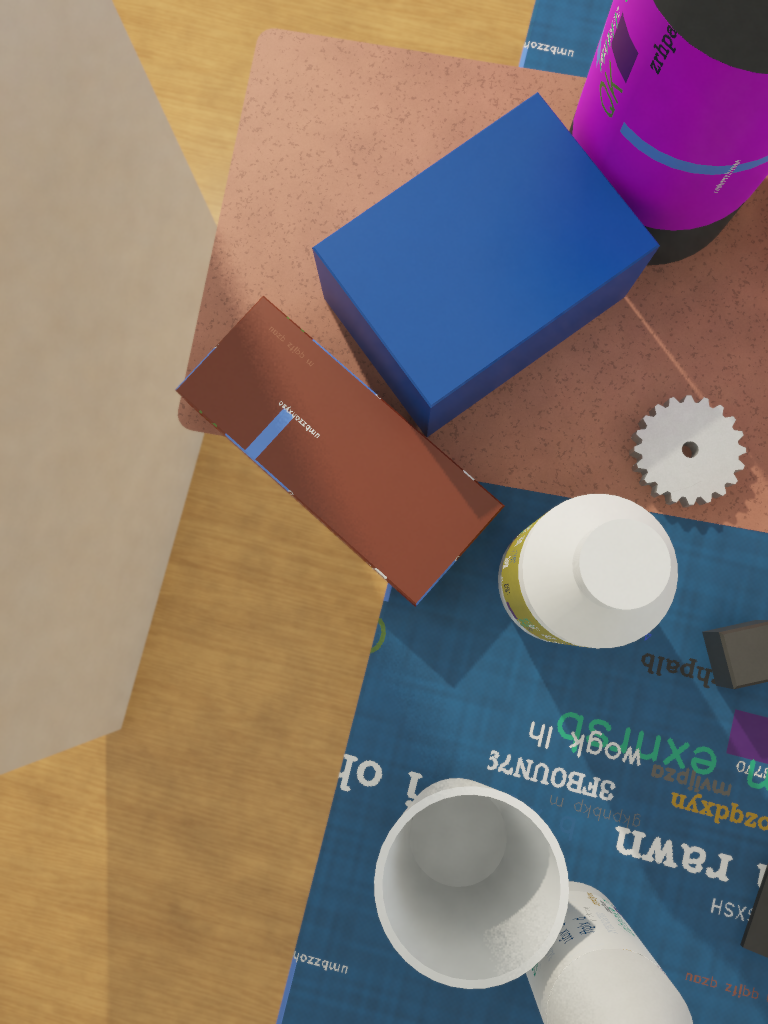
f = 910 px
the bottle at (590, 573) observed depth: 30.1 cm
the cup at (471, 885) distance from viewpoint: 40.5 cm
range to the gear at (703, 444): 42.1 cm
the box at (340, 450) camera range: 40.5 cm
